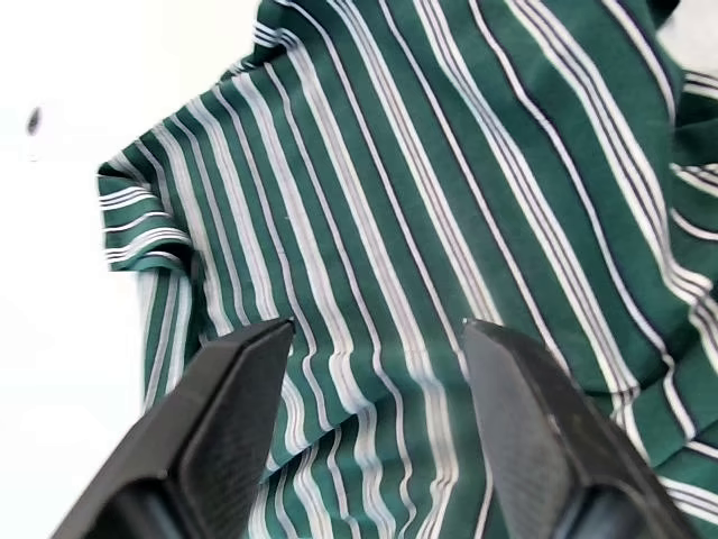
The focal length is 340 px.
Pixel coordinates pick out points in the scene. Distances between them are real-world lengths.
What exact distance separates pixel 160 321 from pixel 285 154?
0.437 ft

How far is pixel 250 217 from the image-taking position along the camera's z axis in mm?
204

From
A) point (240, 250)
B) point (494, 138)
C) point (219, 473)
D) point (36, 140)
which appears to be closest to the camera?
point (219, 473)

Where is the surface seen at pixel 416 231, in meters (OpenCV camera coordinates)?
(0.023, -0.029, 0.160)

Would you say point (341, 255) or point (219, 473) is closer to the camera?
point (219, 473)

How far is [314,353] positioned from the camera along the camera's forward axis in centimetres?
17.6

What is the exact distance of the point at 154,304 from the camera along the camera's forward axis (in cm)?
22.4

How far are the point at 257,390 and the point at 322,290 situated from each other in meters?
0.11

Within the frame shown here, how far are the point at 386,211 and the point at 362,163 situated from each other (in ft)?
0.10

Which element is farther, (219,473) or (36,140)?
(36,140)

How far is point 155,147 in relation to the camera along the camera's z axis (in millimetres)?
234

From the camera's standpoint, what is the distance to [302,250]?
0.19 metres

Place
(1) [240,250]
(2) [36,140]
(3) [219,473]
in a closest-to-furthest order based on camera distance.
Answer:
(3) [219,473] < (1) [240,250] < (2) [36,140]

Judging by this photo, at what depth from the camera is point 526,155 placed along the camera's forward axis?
0.455ft

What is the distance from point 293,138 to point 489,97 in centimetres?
10.8

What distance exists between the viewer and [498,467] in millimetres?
76

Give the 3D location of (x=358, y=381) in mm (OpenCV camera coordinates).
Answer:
(-4, 42, 162)

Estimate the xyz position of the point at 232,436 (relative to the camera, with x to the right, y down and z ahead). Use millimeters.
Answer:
(-25, 27, 64)

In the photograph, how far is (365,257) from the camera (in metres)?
0.17

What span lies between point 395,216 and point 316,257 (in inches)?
1.89

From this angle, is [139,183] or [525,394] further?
[139,183]

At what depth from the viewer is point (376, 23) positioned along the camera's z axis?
171 millimetres
